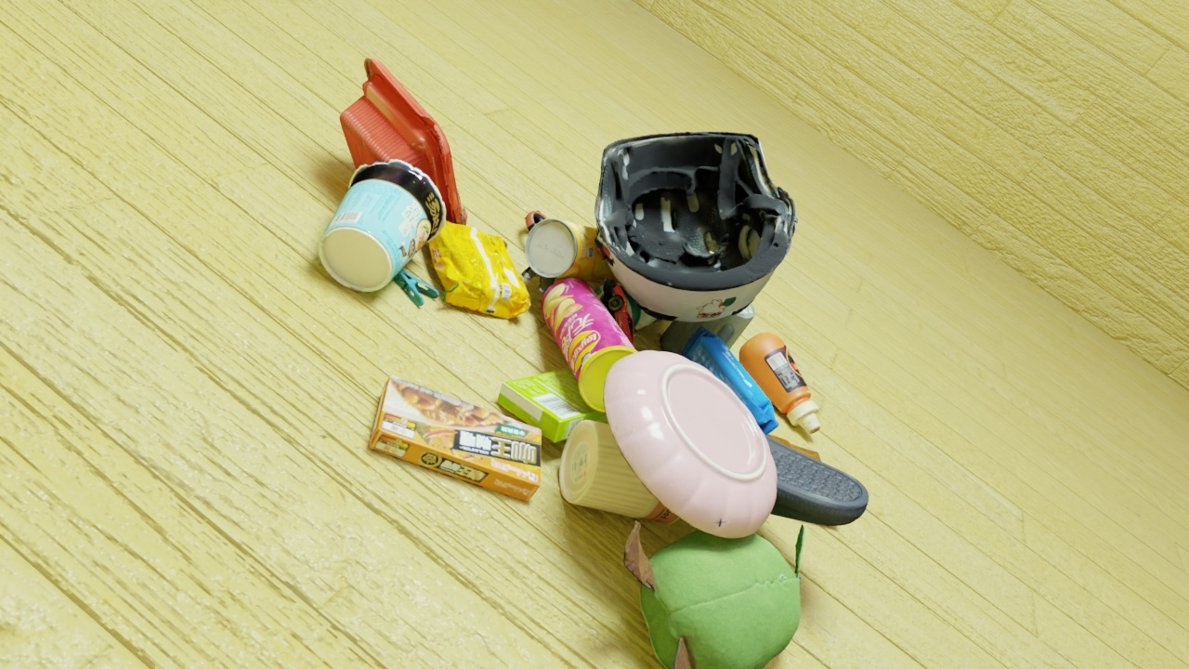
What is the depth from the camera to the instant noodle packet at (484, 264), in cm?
98.0
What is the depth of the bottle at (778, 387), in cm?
114.0
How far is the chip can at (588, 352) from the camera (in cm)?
91.1
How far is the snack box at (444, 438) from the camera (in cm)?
76.7
